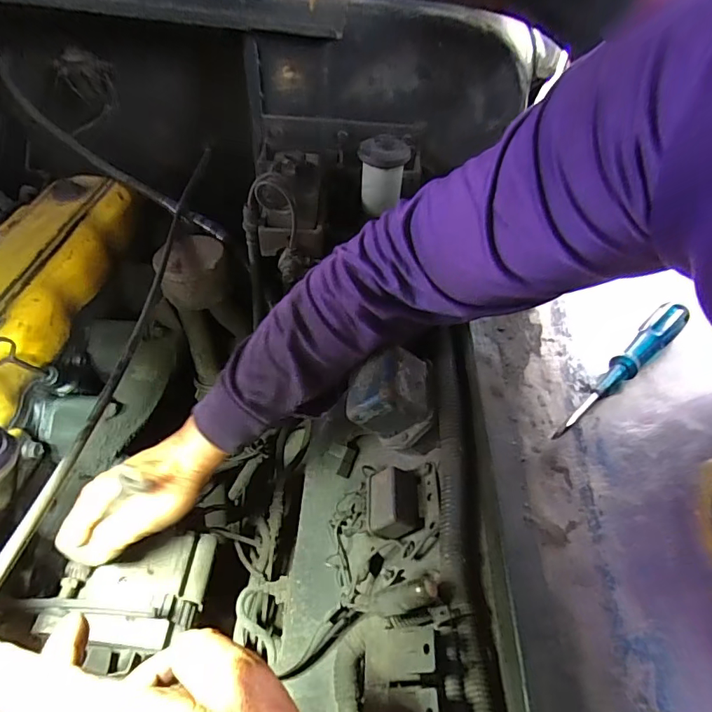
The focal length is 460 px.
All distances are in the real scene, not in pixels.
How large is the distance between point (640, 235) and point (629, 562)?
0.204 meters

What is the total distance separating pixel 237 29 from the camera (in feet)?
1.695

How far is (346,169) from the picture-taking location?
1.997 feet

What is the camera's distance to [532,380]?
0.384m

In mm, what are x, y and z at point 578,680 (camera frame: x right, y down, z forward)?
(119, 174, 248)

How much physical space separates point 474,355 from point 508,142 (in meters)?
0.175

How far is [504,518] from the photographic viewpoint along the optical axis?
0.986 feet

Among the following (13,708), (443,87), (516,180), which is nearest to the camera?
(13,708)

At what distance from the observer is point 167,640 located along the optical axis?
0.417 meters

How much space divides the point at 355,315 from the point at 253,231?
228 mm

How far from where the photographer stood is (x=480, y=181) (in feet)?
0.935

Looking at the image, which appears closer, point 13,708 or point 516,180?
point 13,708

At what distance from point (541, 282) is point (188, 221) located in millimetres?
472

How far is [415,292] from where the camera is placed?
34.4 cm

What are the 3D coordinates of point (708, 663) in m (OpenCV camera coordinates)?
(0.197, 0.172, 0.260)

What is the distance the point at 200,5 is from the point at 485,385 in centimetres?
50.9

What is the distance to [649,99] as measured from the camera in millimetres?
189

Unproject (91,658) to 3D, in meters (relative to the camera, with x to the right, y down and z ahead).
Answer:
(-0.223, 0.255, 0.391)

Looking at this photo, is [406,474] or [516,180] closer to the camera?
[516,180]

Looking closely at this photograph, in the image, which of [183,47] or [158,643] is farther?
[183,47]

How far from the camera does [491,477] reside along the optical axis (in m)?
0.319

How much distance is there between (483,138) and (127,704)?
66.4cm

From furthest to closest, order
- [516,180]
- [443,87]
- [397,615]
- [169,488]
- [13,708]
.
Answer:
[443,87], [169,488], [397,615], [516,180], [13,708]
